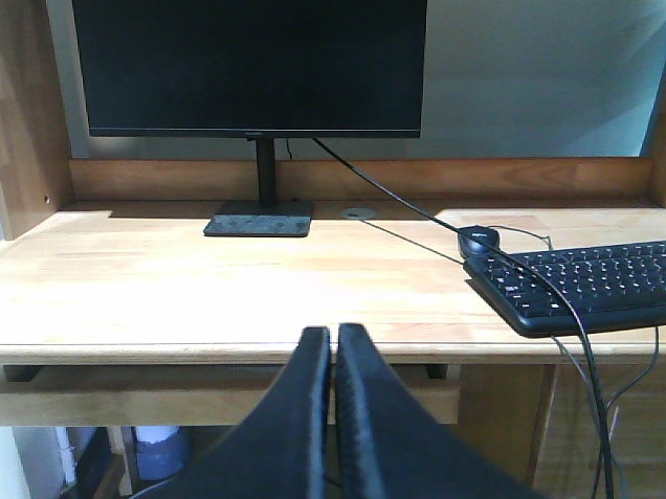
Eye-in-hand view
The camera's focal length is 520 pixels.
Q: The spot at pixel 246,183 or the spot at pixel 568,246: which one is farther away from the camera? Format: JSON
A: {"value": "spot at pixel 246,183"}
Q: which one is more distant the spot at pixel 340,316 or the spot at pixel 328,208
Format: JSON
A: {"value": "spot at pixel 328,208"}
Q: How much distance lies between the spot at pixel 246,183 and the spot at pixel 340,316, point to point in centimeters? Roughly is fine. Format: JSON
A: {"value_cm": 50}
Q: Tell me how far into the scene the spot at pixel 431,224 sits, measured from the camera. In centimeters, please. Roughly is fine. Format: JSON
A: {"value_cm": 92}
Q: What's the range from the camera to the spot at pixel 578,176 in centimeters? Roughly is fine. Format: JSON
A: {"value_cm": 105}
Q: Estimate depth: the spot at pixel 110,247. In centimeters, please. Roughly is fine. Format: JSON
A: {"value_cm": 85}
